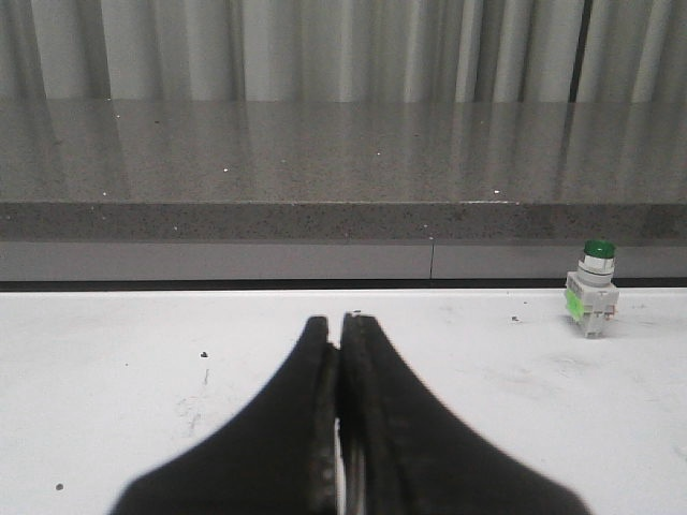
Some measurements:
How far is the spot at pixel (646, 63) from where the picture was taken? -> 106.0 centimetres.
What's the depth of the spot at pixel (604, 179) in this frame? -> 57.3 centimetres.
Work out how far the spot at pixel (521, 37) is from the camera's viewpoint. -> 105.5 centimetres.
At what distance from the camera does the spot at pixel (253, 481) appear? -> 5.9 centimetres.
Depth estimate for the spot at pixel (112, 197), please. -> 51.1 centimetres.
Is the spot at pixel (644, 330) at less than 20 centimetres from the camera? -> No.
